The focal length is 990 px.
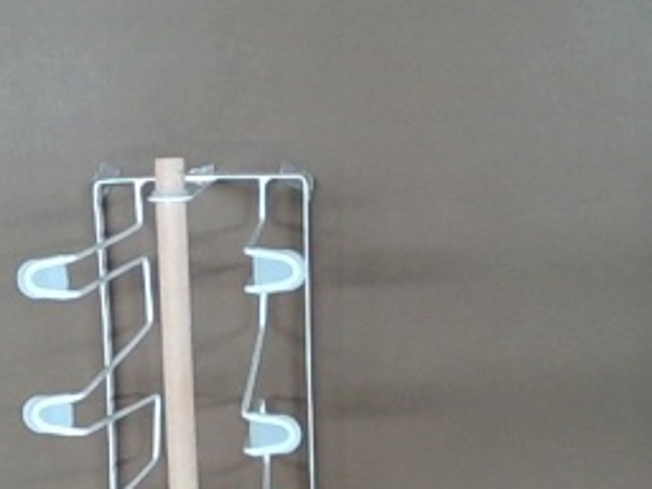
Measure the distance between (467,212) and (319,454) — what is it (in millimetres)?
181

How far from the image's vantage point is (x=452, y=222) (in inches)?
24.52

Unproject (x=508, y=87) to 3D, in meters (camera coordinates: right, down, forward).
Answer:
(0.110, -0.095, 0.616)

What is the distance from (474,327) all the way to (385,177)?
0.363 feet

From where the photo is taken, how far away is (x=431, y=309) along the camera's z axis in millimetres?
628

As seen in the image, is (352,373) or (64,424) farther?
(352,373)

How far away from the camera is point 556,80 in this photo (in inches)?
24.27

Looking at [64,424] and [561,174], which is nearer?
[64,424]

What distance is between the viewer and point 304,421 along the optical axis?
2.072 feet

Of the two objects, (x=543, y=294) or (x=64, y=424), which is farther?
(x=543, y=294)

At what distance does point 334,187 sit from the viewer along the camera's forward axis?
618mm

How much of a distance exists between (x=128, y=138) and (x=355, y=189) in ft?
0.47

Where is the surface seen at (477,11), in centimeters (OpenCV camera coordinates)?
(9.0, -14.0, 61.1)

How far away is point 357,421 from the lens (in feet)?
2.08

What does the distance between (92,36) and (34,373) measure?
216mm

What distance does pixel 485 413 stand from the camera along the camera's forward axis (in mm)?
636

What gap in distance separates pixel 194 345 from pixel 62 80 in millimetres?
184

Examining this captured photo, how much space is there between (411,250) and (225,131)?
0.451ft

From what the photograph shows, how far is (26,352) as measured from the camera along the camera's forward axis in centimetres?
62.2

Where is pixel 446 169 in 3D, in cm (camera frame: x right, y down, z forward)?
(7.4, -4.6, 62.0)

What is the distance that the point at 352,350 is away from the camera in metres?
0.63
